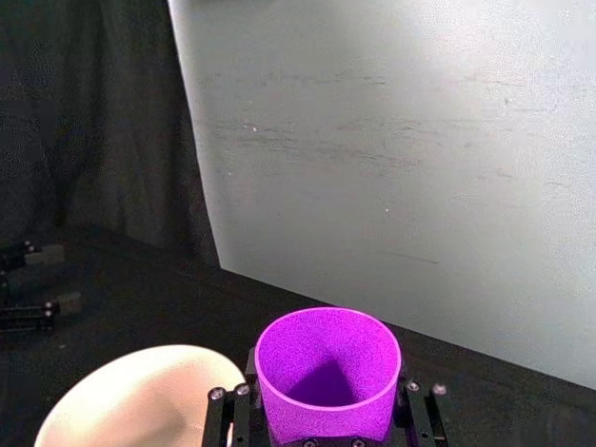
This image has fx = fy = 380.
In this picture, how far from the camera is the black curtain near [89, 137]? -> 31.5 inches.
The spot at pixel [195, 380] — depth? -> 12.0 inches.
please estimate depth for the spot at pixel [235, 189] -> 36.5 inches.
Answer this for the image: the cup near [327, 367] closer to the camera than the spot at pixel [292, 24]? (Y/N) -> Y.
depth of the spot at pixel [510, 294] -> 25.7 inches.
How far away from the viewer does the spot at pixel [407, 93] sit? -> 25.2 inches.
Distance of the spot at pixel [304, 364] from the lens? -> 6.3 inches.
